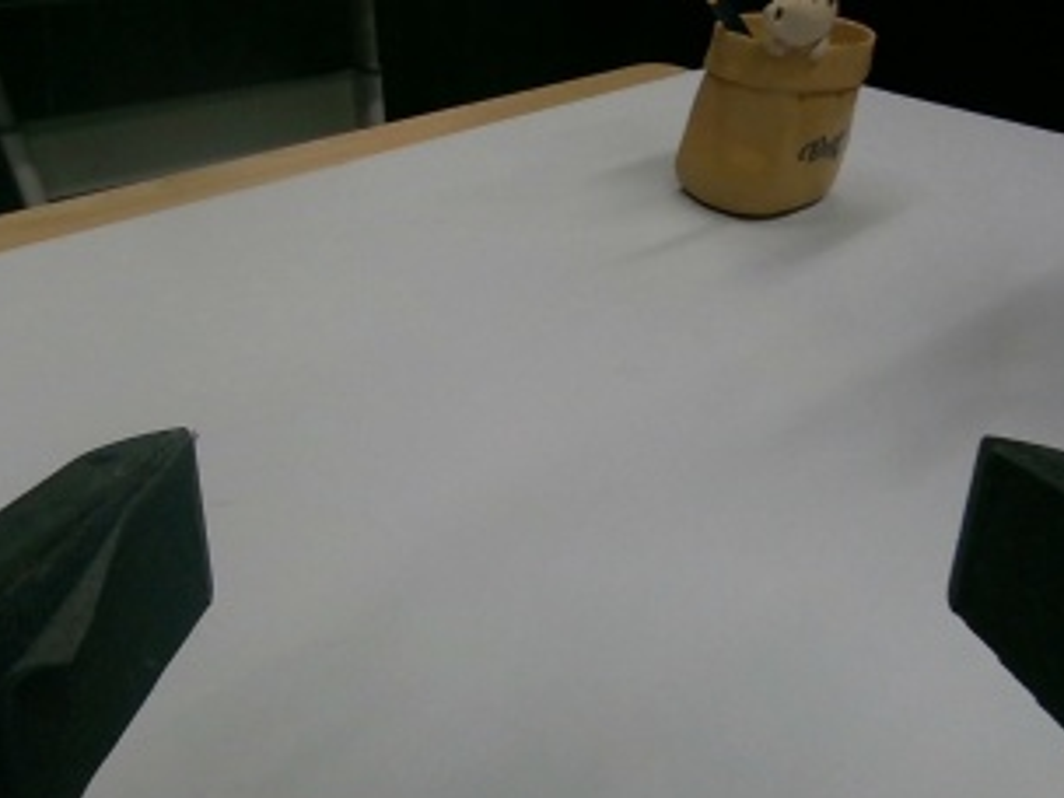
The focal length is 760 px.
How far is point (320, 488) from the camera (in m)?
0.222
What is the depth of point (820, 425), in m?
0.250
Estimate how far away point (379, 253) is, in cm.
34.3
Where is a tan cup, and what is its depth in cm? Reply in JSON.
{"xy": [764, 138], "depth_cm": 34.8}
